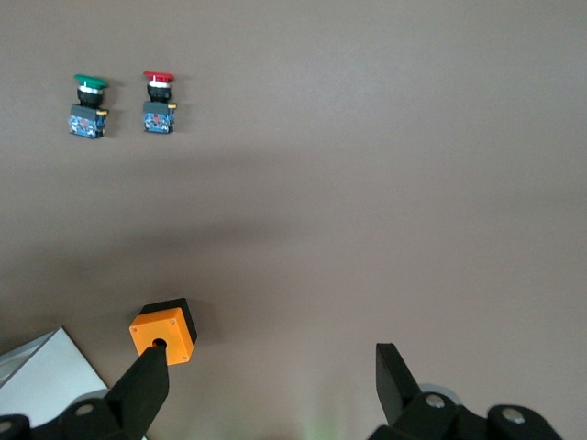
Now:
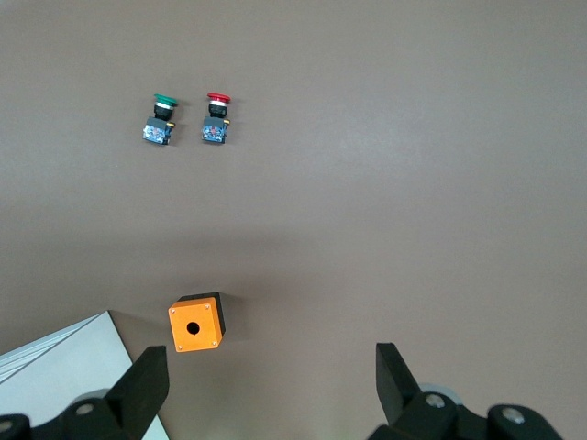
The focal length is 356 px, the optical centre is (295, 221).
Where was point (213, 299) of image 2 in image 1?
[179, 309]
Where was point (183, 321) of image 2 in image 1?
[148, 338]
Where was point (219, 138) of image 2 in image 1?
[165, 128]
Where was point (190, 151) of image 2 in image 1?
[131, 143]
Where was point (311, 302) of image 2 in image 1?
[287, 300]
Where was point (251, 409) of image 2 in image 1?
[233, 408]
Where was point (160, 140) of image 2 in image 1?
[91, 134]
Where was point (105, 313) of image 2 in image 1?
[60, 329]
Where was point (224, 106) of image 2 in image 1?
[166, 88]
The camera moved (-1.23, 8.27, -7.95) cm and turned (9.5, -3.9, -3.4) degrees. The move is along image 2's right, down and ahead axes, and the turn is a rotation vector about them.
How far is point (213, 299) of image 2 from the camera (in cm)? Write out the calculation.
In image 1: (179, 309)
Lens distortion: small
With the camera's turn undone = (179, 309) rotated by (-9.5, 3.9, 3.4) degrees = (193, 366)
Parallax in y = 366 − 299 = 67 px
Pixels from centre = 366 − 221 = 145 px
Depth = (focal length × move down − pixels from centre × move ahead) / parallax = (356 × 8.27 − 145 × (-7.95)) / 67 = (2944.12 − (-1152.75)) / 67 = 4096.87 / 67 = 61.1 cm
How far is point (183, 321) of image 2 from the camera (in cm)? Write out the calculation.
In image 1: (148, 338)
Lens distortion: small
With the camera's turn undone = (148, 338) rotated by (-9.5, 3.9, 3.4) degrees = (158, 395)
Parallax in y = 395 − 321 = 74 px
Pixels from centre = 395 − 221 = 174 px
Depth = (focal length × move down − pixels from centre × move ahead) / parallax = (356 × 8.27 − 174 × (-7.95)) / 74 = (2944.12 − (-1383.3)) / 74 = 4327.42 / 74 = 58.5 cm
